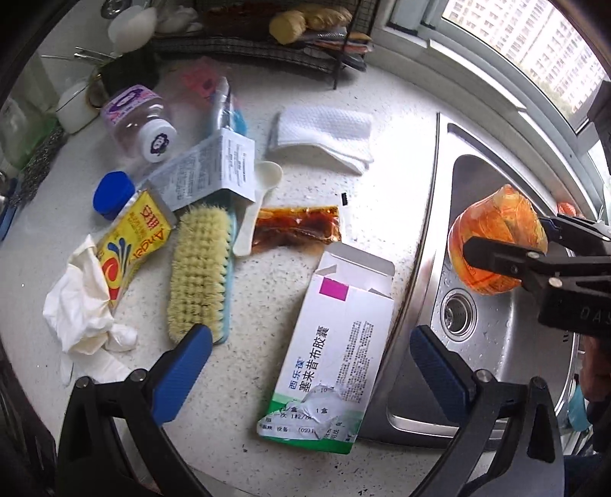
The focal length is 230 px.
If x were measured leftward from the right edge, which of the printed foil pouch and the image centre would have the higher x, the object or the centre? the object
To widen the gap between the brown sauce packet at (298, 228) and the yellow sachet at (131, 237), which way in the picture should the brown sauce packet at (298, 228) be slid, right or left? right
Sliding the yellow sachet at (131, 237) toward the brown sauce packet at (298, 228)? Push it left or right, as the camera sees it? right
